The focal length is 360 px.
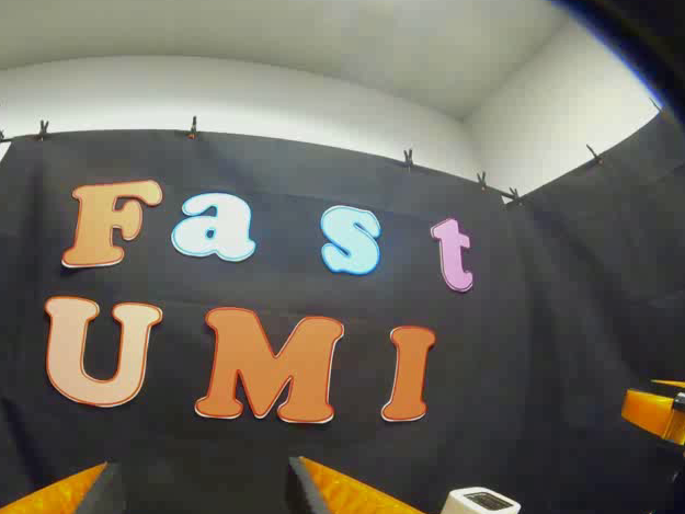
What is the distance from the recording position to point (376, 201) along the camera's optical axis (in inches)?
44.30

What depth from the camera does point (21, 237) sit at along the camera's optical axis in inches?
27.30

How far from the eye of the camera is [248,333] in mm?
826

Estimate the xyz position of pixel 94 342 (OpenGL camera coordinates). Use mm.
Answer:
(-603, -234, -680)

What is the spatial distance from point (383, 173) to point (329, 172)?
19.7 cm

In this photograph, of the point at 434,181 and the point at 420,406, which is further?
the point at 434,181

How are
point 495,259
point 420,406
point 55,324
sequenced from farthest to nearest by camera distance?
point 495,259 > point 420,406 > point 55,324

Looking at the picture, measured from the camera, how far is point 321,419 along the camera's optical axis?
2.581ft

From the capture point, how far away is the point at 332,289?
37.07 inches

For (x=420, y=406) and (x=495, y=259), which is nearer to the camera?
(x=420, y=406)

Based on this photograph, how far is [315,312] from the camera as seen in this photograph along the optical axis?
90.1cm

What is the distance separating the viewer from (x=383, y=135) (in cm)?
182.0

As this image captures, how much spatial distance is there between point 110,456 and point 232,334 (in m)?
0.49

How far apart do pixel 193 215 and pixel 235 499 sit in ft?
2.89

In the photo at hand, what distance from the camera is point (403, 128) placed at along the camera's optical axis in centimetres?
191.0

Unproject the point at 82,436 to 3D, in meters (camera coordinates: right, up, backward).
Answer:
(-0.610, -0.510, -0.579)

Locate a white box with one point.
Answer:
(482, 506)

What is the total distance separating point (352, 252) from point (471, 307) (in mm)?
418
